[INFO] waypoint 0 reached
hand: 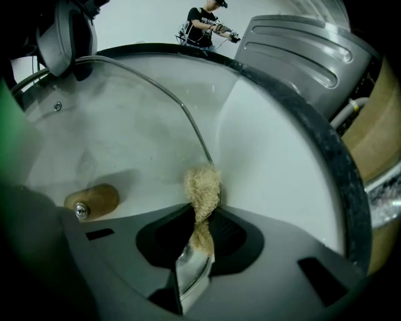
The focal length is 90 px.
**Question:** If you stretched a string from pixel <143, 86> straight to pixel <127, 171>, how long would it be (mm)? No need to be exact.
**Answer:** 122

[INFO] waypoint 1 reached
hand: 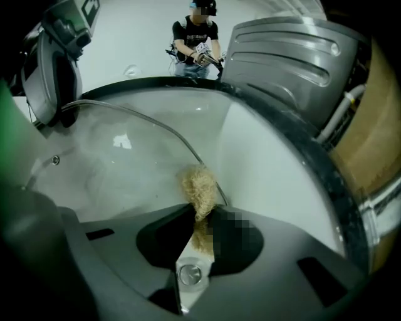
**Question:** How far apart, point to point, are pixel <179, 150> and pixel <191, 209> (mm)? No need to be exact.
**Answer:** 86

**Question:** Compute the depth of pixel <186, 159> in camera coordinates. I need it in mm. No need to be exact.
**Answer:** 143

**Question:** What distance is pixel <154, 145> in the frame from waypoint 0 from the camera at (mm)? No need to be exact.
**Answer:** 126

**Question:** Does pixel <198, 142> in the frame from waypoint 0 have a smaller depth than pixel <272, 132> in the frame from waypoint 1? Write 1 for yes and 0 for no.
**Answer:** 0

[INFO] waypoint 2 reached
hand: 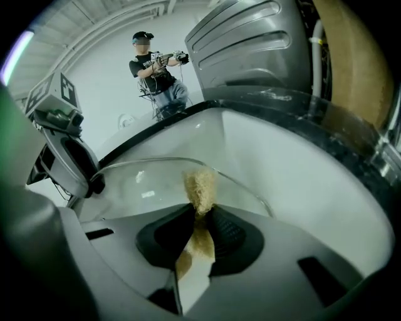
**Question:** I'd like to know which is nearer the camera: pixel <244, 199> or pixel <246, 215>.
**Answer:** pixel <246, 215>

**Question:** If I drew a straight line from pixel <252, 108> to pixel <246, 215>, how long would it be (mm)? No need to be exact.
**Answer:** 101

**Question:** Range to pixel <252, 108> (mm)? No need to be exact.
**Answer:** 82

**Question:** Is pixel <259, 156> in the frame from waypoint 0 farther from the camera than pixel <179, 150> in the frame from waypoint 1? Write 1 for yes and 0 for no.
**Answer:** 0

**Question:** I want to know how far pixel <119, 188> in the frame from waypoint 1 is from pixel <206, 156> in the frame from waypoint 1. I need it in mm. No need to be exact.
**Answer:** 138

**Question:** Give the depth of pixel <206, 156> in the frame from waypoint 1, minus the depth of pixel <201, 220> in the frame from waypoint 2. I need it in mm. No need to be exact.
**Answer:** 56

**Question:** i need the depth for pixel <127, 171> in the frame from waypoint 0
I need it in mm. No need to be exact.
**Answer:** 107

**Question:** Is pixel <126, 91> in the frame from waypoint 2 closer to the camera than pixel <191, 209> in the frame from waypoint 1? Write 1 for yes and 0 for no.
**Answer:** 0

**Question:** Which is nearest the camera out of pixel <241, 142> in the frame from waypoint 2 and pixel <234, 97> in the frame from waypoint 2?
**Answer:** pixel <234, 97> in the frame from waypoint 2

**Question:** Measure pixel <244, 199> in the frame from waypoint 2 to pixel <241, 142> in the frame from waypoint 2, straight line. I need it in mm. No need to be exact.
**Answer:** 93

